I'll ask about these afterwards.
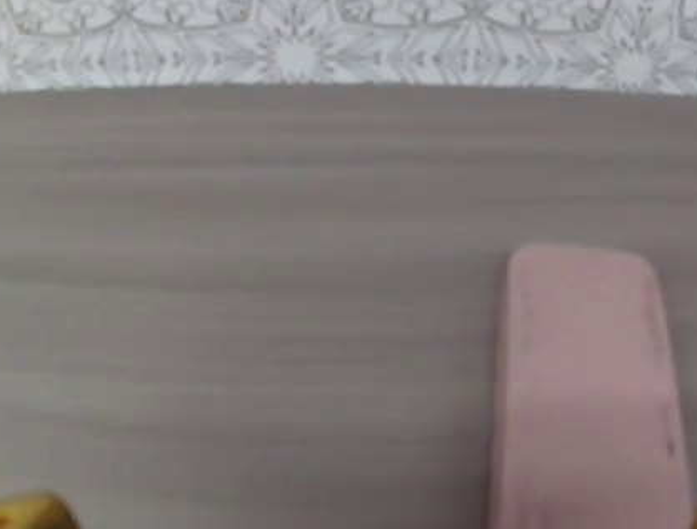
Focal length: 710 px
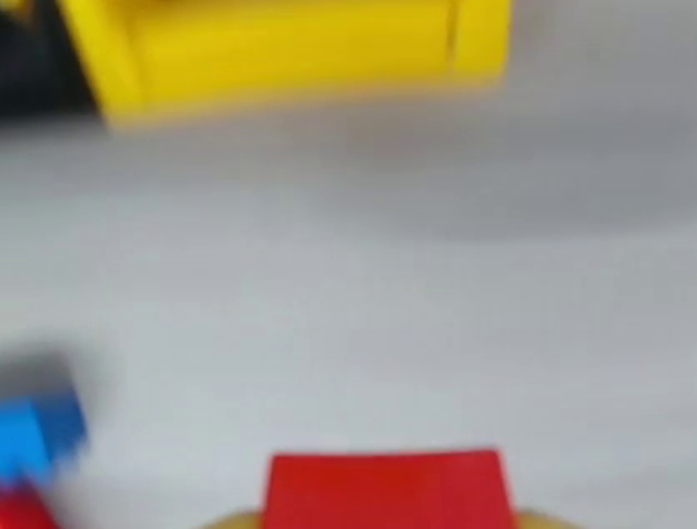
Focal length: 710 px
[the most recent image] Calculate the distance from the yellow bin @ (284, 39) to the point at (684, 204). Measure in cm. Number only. 13.7
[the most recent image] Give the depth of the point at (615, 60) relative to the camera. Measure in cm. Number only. 21.2
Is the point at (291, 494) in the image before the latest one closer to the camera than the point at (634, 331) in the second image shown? no
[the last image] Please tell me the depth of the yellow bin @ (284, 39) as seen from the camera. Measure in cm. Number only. 18.1
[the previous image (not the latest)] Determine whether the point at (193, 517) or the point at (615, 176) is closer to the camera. point at (193, 517)
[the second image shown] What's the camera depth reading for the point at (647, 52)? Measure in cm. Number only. 21.1
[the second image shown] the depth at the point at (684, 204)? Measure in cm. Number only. 20.9
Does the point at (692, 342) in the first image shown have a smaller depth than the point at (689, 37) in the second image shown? no
